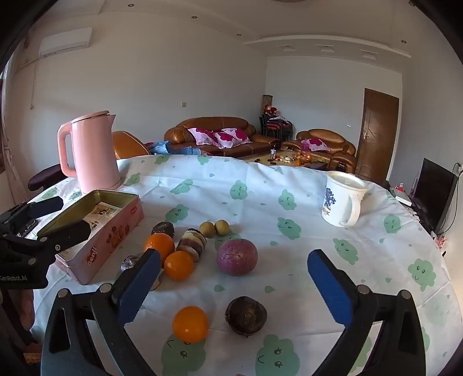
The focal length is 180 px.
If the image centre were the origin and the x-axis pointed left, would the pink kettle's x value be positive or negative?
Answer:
Positive.
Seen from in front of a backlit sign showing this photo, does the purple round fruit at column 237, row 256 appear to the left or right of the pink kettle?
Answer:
Right.
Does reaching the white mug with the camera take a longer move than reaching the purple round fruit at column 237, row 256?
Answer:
Yes.
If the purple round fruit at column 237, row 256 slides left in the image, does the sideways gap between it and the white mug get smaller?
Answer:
No.
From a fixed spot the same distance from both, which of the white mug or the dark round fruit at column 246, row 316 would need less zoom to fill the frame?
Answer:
The white mug.
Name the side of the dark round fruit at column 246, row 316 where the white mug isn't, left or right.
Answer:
Left.
